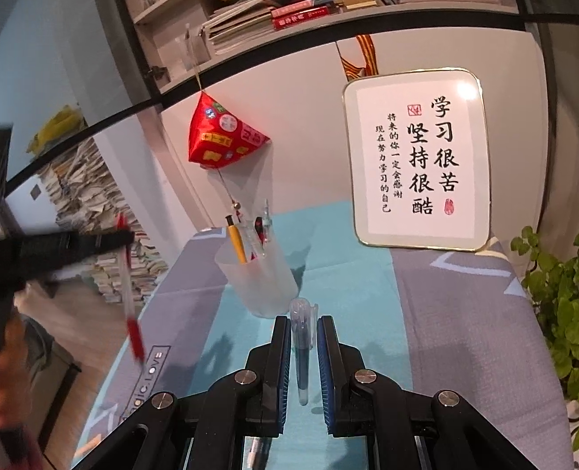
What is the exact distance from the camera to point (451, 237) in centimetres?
30.9

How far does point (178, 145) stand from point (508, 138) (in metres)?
0.911

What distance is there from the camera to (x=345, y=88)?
345 millimetres

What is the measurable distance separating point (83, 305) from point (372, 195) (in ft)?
7.619

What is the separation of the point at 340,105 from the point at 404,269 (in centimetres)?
43.9

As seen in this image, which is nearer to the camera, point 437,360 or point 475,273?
point 437,360

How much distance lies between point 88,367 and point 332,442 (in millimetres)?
1633

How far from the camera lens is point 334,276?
1.167ft

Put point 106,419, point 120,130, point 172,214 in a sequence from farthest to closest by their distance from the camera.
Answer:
point 172,214 > point 120,130 > point 106,419

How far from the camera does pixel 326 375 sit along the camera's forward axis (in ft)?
0.260

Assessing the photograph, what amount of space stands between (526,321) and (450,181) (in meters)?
0.192

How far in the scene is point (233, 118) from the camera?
1.949 ft

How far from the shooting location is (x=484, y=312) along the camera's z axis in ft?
0.744

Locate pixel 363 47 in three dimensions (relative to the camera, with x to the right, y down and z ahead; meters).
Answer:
(0.155, -0.417, 0.481)

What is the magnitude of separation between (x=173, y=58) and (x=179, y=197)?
44.1 centimetres

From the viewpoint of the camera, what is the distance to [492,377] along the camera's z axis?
0.557 feet

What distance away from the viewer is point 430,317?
9.95 inches

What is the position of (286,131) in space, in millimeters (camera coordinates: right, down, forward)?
(-10, -259, 651)

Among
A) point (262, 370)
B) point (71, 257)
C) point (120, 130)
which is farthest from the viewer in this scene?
point (120, 130)

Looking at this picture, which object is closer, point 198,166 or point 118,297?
point 198,166

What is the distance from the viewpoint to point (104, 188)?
92.7 cm

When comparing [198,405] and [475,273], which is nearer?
[198,405]

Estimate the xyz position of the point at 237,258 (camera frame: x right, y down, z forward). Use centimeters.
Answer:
(-6.5, 2.9, 33.5)
